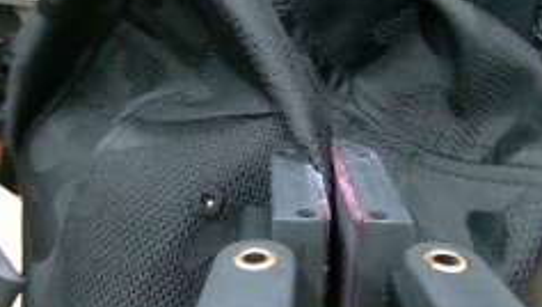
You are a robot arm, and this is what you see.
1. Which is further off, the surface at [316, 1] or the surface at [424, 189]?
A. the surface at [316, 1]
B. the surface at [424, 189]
A
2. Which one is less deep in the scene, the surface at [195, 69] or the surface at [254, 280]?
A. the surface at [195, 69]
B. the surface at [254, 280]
B
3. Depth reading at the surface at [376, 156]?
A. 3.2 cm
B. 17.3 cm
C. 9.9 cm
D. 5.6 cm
C
